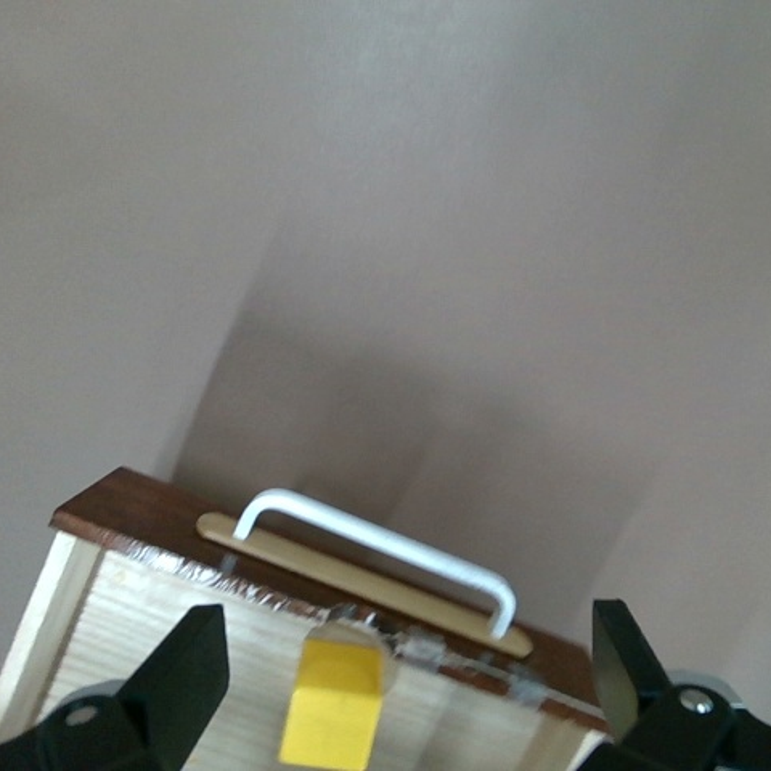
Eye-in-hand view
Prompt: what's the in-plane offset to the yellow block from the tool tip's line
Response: Left 5.1 centimetres, down 12.7 centimetres

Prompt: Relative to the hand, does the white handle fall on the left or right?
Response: Left

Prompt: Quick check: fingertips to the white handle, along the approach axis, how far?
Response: 17.3 centimetres

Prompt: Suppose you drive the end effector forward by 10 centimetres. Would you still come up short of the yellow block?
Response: Yes

